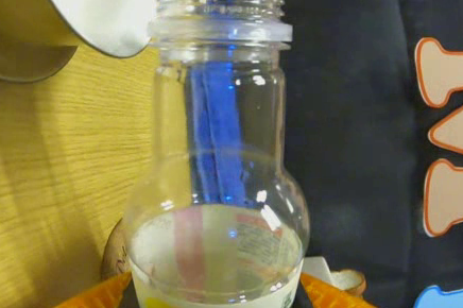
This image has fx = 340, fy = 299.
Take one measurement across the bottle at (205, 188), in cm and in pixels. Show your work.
Real size ≈ 5.1 cm
Edges: (135, 188), (298, 188)
Size in pixels = 298 − 135 = 163 px
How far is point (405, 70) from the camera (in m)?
0.527
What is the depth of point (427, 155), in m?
0.512
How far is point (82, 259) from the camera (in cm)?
16.4
